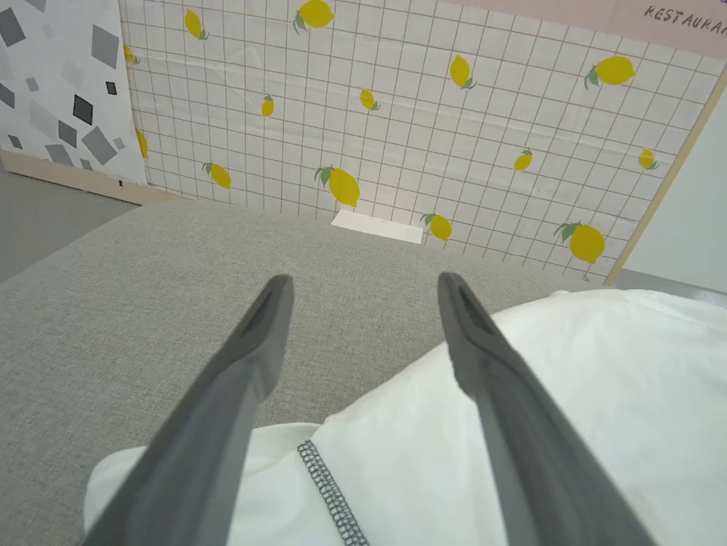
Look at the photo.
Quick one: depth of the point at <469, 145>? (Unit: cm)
Its depth is about 82.1 cm.
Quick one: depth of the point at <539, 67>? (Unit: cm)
Its depth is about 71.8 cm.
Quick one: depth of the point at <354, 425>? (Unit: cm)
Its depth is about 19.4 cm.
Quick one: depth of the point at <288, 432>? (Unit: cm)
Its depth is about 20.0 cm.
